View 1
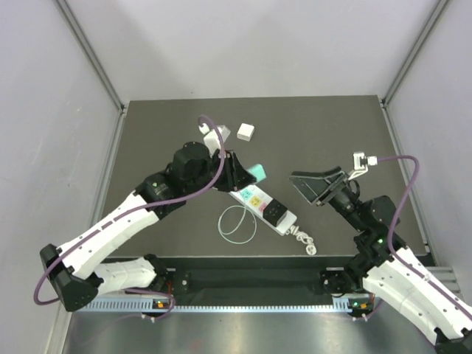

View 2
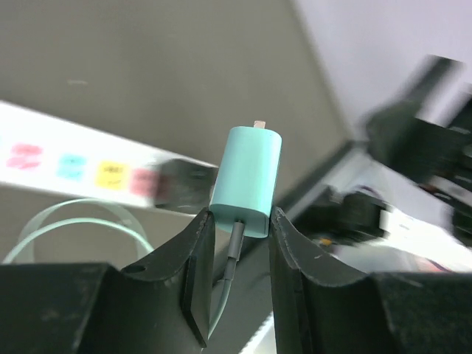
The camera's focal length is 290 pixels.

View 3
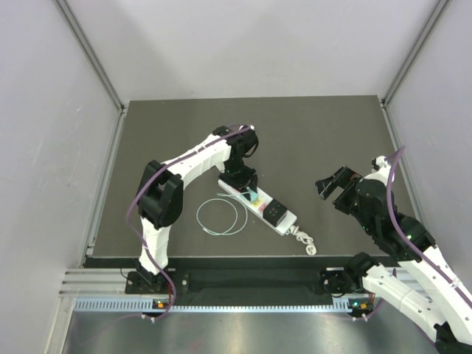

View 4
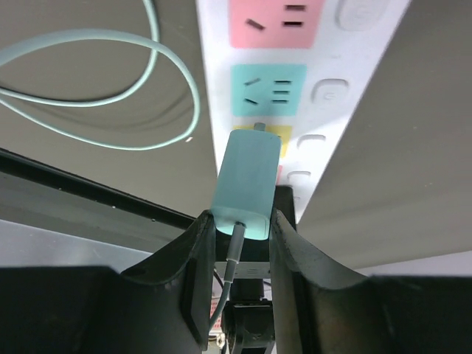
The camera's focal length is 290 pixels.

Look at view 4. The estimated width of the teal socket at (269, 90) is 34 mm.
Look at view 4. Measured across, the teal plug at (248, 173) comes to 26 mm.
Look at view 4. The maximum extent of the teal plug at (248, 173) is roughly 43 mm.
